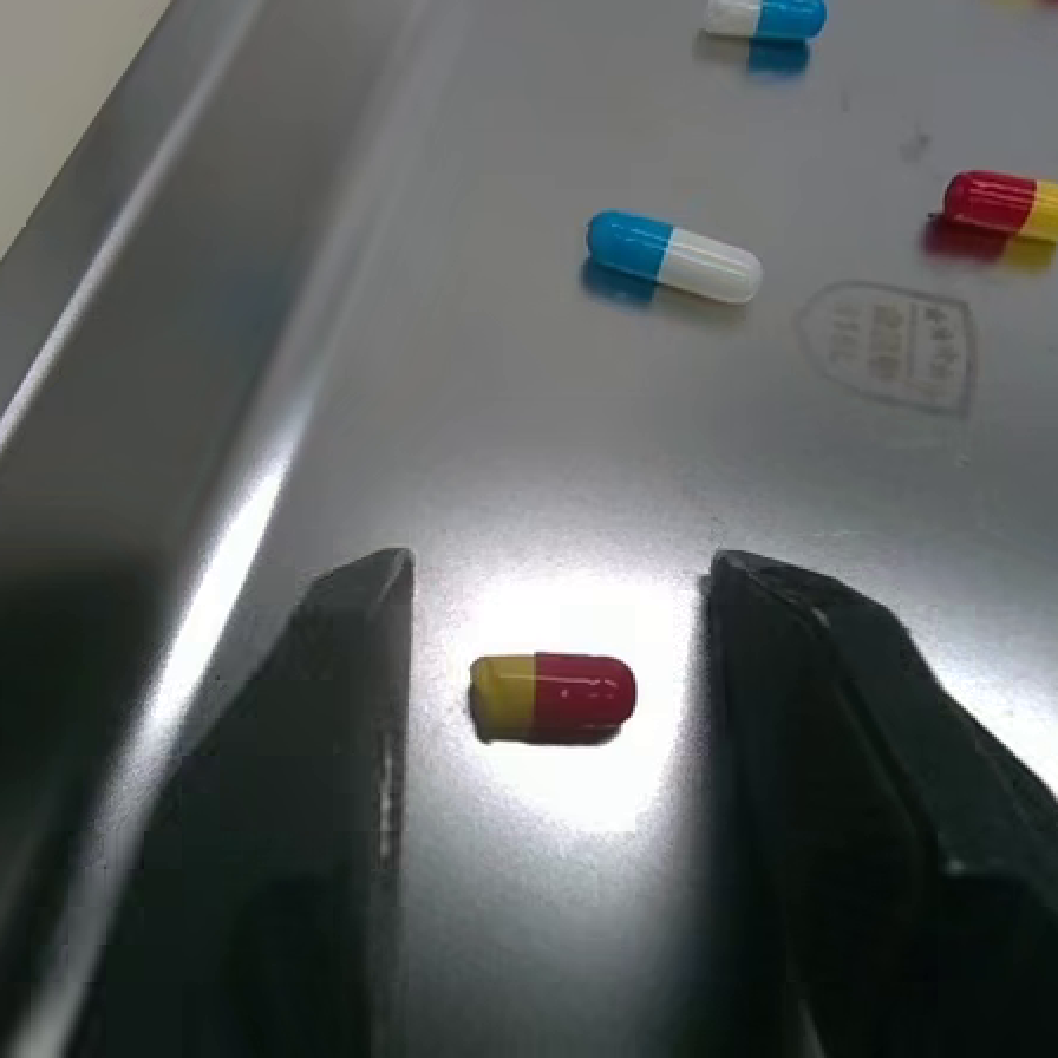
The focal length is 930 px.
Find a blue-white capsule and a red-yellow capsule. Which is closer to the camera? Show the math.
Blue-white capsule: pixel (745, 12), depth ~ 14.5 cm
Red-yellow capsule: pixel (544, 697), depth ~ 9.2 cm
Depths: 9.2 < 14.5
Closer to the camera: red-yellow capsule
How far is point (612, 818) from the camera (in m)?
0.09
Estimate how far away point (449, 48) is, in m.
0.14
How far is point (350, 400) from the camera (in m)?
0.11
